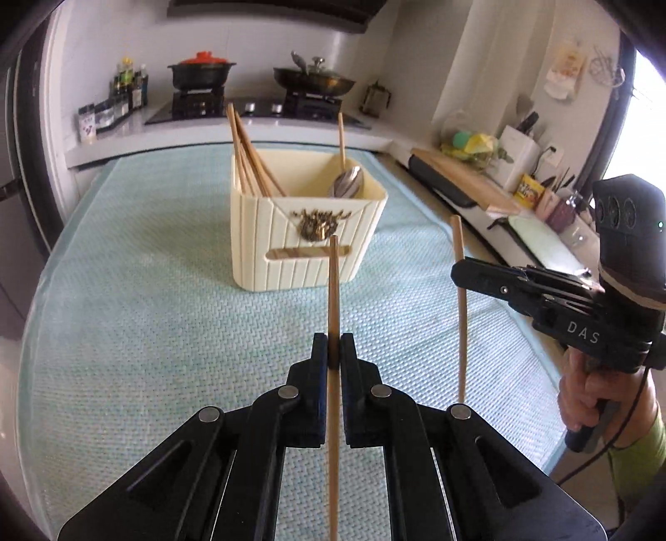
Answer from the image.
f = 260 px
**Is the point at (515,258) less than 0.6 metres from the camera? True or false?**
true

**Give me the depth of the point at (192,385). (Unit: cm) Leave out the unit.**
19.7

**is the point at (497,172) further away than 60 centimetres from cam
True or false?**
true

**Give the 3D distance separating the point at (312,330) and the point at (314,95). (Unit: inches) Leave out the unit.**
34.2

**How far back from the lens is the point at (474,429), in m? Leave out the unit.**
0.056

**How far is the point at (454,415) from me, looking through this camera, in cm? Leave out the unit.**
6.3

